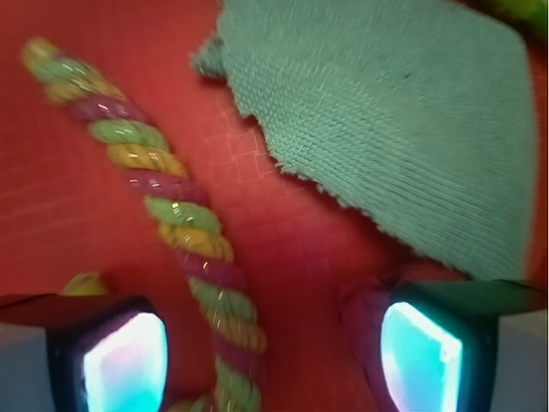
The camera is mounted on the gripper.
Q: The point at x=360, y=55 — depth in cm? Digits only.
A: 10.9
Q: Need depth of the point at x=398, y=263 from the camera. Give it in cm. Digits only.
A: 11.3
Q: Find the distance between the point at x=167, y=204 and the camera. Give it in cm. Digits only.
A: 10.6
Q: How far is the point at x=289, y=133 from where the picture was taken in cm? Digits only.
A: 10.7
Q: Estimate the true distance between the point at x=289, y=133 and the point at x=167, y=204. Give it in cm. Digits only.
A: 5.3
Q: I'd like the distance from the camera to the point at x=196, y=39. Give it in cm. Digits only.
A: 11.1
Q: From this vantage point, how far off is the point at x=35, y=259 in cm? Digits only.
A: 11.6
